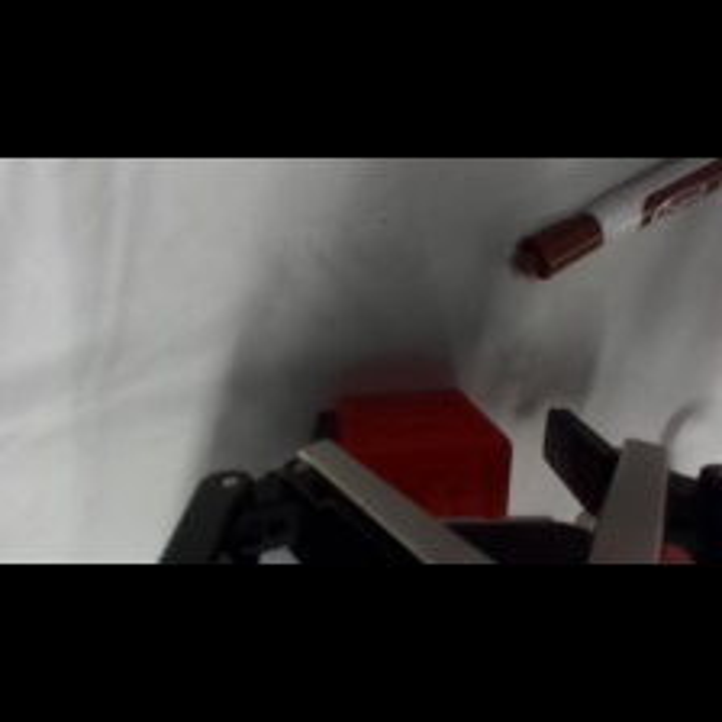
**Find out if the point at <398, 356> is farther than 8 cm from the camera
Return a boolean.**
true

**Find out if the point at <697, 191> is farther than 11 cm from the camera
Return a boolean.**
true

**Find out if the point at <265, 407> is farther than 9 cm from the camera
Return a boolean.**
true

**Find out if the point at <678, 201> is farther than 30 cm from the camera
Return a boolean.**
false

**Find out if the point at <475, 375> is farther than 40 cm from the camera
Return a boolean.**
false

